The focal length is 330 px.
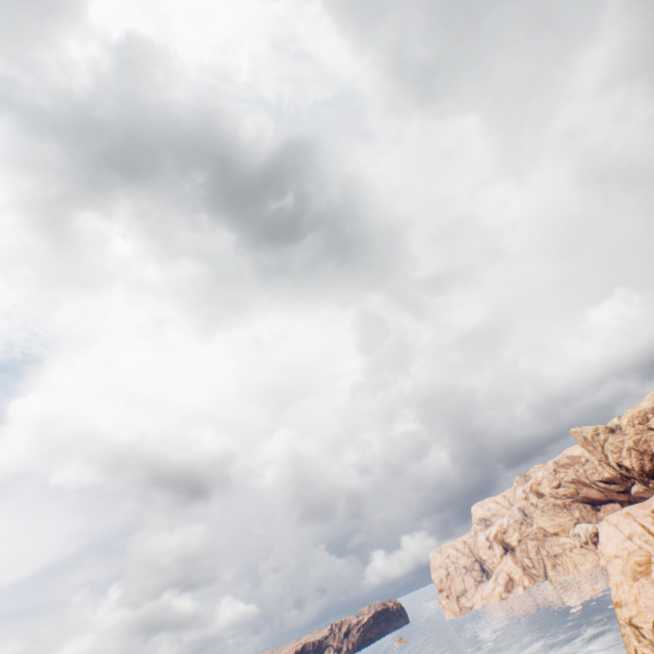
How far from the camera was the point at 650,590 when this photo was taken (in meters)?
55.4

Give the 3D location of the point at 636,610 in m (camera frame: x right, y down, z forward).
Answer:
(53.20, 48.81, 56.28)

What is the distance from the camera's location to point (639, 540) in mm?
58656

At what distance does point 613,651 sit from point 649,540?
1084 inches

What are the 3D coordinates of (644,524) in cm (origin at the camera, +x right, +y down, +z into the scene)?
(5546, 3456, 5716)

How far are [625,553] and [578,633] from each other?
3795 cm

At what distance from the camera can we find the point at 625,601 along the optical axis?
5784 cm

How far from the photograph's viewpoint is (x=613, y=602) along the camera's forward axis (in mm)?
59188

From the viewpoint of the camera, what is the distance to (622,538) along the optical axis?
201 ft

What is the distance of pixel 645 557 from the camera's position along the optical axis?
186 feet

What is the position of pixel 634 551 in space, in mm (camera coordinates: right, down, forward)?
(55170, 40299, 58750)

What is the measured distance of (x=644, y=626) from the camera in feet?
180

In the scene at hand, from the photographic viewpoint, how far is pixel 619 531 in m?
62.2

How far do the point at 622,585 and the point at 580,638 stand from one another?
1228 inches

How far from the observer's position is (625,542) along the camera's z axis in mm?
60625
